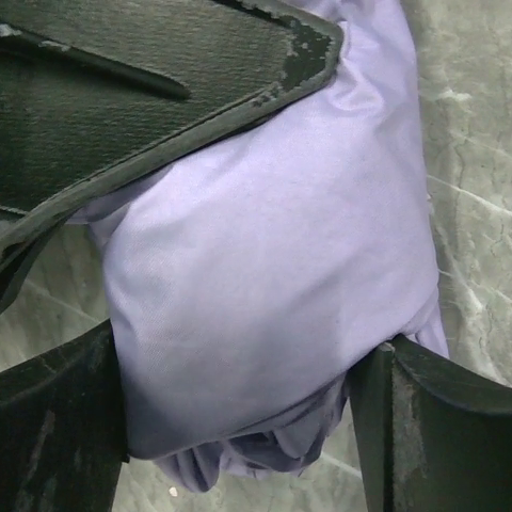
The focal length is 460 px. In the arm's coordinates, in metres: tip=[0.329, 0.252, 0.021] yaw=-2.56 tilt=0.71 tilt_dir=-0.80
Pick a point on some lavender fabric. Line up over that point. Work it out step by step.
Lavender fabric: at (266, 244)
Where the gripper would land: (248, 311)
Gap right in the picture ≈ 0.013 m
Gap up in the picture ≈ 0.029 m
Picture right, in the arm's axes = (cos(yaw), sin(yaw)) = (cos(-2.56), sin(-2.56)) = (-0.836, -0.549)
Picture up, in the arm's axes = (-sin(yaw), cos(yaw)) = (0.549, -0.836)
Move = gap right × picture right + gap up × picture up = 0.013 × (-0.836, -0.549) + 0.029 × (0.549, -0.836) = (0.005, -0.031) m
Goal = tip + move = (0.329, 0.252) + (0.005, -0.031) = (0.334, 0.221) m
Distance to move = √(0.005² + (-0.031)²) = 0.031 m
Lined up already (within 0.02 m)? 0.031 ≥ 0.02, so no
